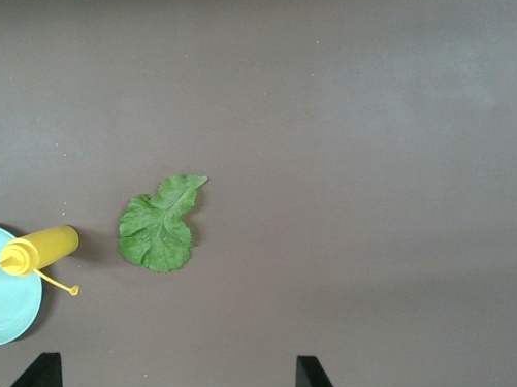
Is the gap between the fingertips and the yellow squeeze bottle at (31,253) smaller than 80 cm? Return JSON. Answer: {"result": true}
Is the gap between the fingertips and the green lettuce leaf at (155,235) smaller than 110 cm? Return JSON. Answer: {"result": true}
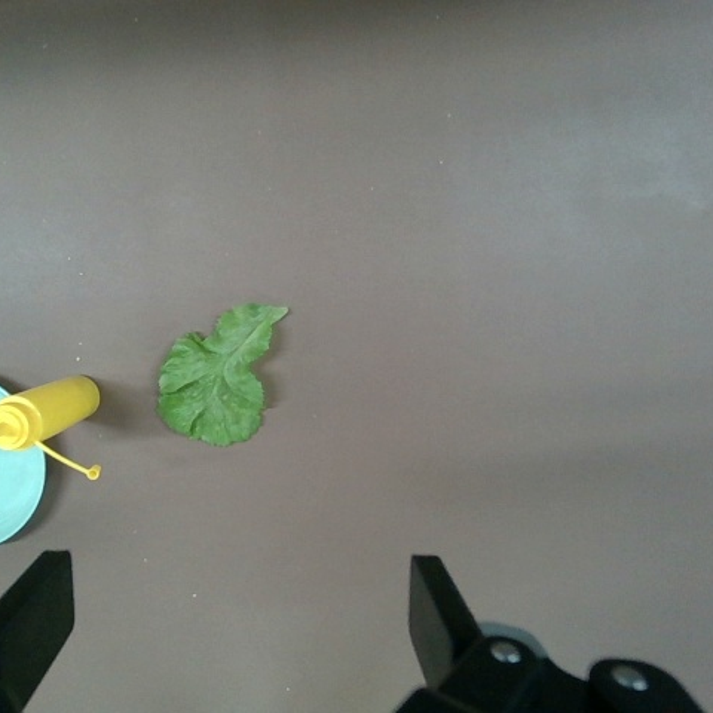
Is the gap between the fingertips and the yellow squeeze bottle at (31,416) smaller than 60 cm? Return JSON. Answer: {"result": true}
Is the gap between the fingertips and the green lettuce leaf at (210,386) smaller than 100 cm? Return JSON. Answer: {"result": true}
